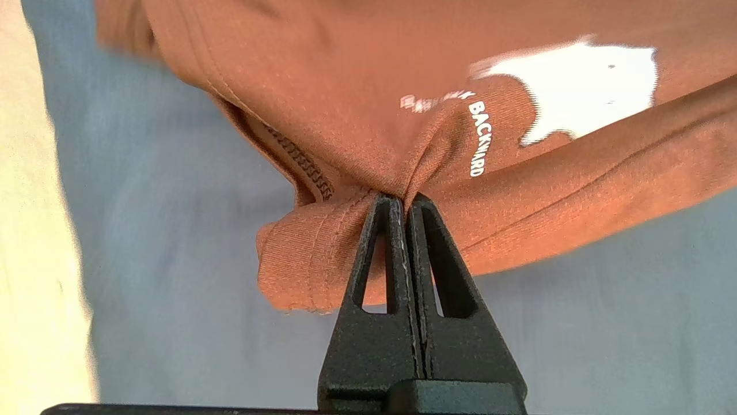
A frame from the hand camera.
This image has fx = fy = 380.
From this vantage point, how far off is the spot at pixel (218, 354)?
26.4 cm
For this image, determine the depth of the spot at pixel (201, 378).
26.4 cm
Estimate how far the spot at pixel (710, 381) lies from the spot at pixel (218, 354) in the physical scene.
38.6 cm
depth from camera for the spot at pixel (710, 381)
30.0 cm
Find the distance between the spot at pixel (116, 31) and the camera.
22.8 cm
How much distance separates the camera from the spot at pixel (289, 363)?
27.1 cm
